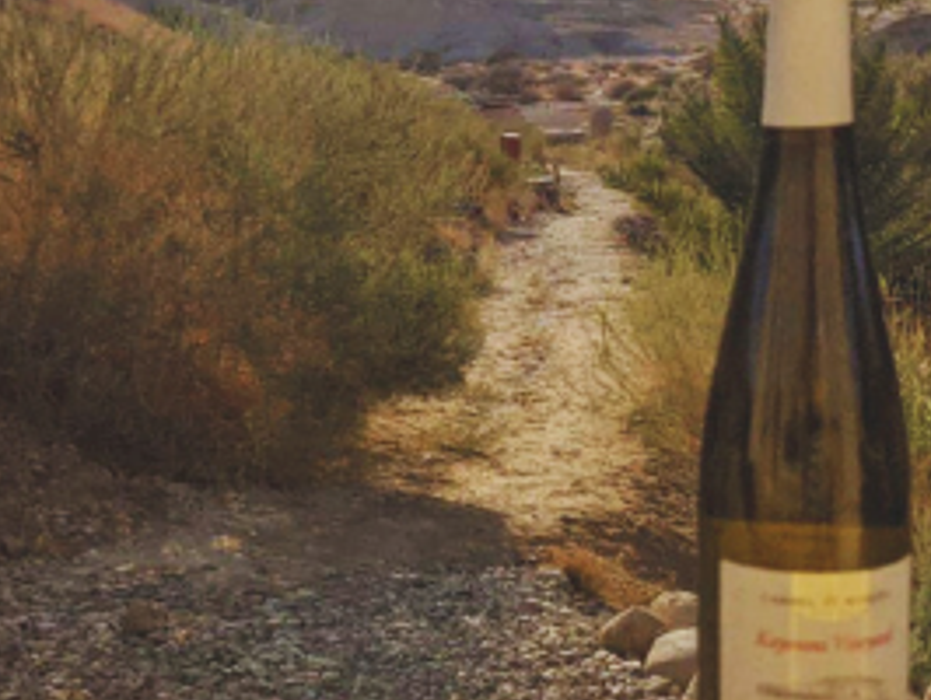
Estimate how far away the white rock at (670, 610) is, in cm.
559.0
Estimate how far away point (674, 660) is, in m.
5.016
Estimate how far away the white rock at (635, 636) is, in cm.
540.8
